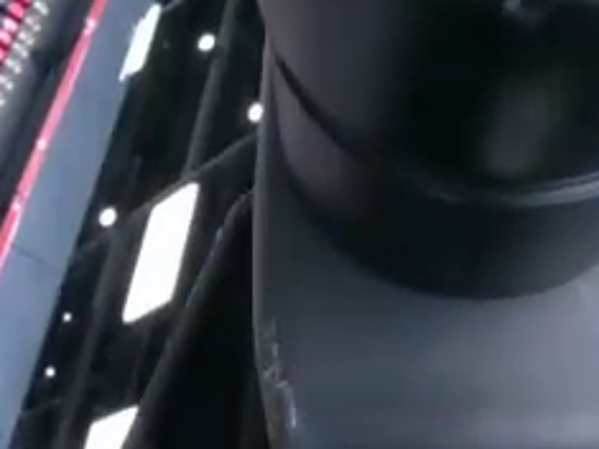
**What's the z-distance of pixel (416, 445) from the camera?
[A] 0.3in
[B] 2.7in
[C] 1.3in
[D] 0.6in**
B

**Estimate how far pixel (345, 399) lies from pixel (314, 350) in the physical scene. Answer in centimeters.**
0.5cm

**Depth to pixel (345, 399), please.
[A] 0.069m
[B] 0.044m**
A

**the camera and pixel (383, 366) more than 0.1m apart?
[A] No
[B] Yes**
A

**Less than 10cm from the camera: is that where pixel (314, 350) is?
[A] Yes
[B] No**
A

